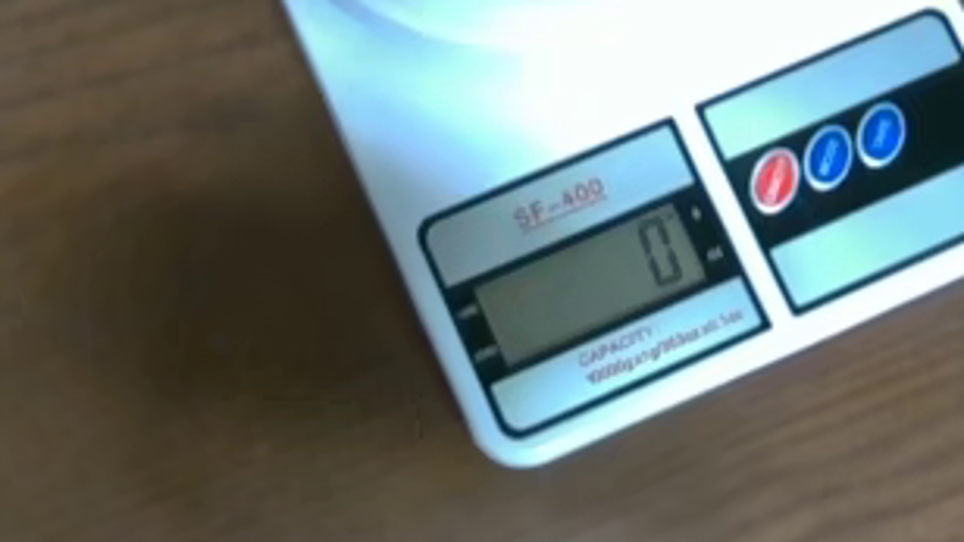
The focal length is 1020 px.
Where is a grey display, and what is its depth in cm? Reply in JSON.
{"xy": [627, 264], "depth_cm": 23.8}
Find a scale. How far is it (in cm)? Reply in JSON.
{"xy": [690, 161], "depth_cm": 24.1}
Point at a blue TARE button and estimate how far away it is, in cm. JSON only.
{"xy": [884, 130], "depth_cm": 24.3}
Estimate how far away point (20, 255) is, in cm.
26.0
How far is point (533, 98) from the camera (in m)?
0.243
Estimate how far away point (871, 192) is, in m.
0.241
